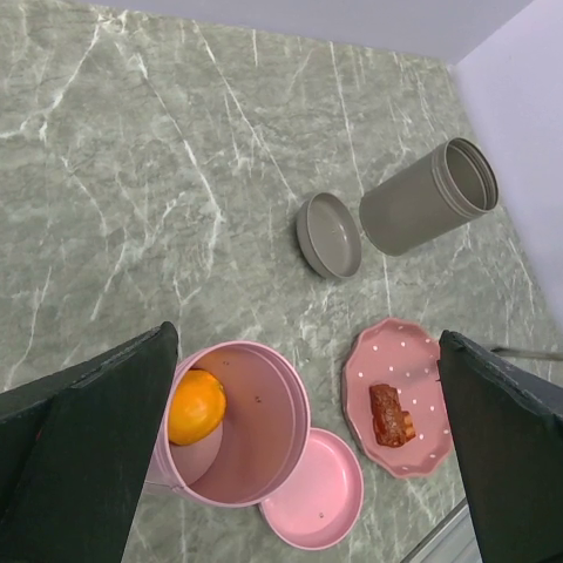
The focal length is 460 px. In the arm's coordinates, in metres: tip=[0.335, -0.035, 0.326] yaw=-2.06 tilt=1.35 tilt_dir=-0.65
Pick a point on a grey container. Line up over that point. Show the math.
Grey container: at (445, 190)
Going straight down, the gripper lands at: (106, 425)
Offset right in the image ≈ 0.294 m
Offset up in the image ≈ 0.277 m
Image right, in the arm's axes = (cos(yaw), sin(yaw)) = (cos(-2.06), sin(-2.06)) = (-0.470, -0.883)
Image up, in the arm's axes = (-sin(yaw), cos(yaw)) = (0.883, -0.470)
Move = offset right × image right + offset up × image up = 0.294 × (-0.470, -0.883) + 0.277 × (0.883, -0.470) = (0.106, -0.390) m
New position = tip + move = (0.335, -0.035) + (0.106, -0.390) = (0.441, -0.425) m
Distance to move = √(0.106² + (-0.390)²) = 0.404 m
Lined up to begin with (within 0.02 m)? 0.404 ≥ 0.02, so no
